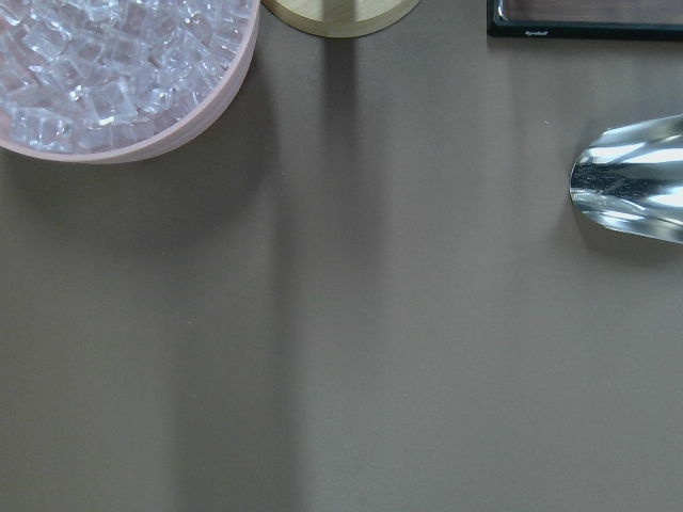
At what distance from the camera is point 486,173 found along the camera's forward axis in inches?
14.30

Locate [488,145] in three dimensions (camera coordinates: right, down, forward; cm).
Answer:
(10.7, -8.0, 36.4)

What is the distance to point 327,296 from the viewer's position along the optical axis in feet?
1.176

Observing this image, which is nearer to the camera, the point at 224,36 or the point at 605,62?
the point at 224,36

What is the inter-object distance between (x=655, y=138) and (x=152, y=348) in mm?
383

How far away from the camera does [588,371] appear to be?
1.164ft

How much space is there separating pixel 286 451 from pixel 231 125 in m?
0.241

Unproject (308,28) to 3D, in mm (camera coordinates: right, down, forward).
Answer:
(-25, -168, 366)

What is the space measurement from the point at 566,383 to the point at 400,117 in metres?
0.227

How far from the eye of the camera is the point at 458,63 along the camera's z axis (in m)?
0.368

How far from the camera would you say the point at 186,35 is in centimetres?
31.1

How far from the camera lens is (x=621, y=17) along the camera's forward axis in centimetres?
36.3

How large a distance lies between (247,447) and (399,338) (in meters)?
0.134

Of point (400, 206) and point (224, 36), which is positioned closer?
point (224, 36)

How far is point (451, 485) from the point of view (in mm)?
351

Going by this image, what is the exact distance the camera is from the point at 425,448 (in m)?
0.352

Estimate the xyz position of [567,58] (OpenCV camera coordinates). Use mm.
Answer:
(167, -147, 368)

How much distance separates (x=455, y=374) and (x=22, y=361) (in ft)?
1.025

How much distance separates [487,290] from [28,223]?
13.36 inches

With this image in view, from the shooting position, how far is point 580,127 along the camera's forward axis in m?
0.365

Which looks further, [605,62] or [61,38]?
[605,62]
